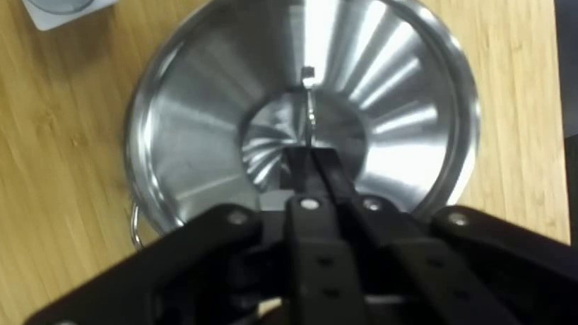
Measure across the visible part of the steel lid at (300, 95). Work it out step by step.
True size ≈ 11.6 cm
Opposite edges: (128, 107), (474, 84)
Size in pixels = √((474 − 128)² + (107 − 84)²) = 347 px
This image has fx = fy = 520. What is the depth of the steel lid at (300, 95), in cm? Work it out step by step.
Distance = focal length × true size / size in pixels = 520 × 11.6 / 347 = 17.4 cm
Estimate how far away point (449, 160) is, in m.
0.180
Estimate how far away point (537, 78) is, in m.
0.306
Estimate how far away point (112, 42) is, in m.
0.263
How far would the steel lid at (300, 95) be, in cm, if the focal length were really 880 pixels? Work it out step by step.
Distance = focal length × true size / size in pixels = 880 × 11.6 / 347 = 29.4 cm
